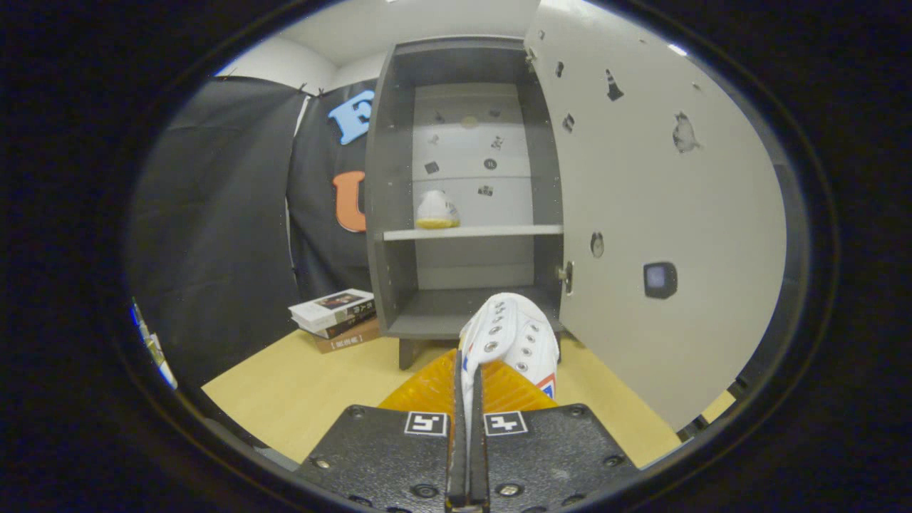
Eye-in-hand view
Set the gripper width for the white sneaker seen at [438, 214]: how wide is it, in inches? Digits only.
2.6
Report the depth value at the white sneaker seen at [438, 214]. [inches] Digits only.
14.7
